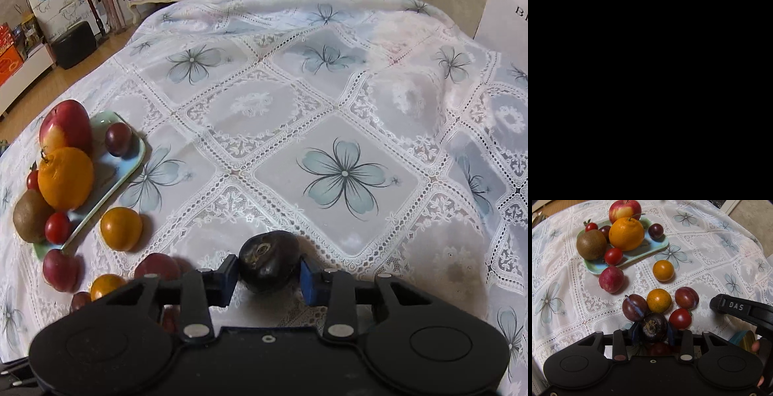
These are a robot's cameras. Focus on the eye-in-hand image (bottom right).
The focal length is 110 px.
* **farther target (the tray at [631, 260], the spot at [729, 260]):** spot at [729, 260]
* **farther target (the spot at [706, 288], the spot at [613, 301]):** spot at [706, 288]
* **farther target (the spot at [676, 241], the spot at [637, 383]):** spot at [676, 241]
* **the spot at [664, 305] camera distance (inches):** 6
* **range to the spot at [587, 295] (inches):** 6
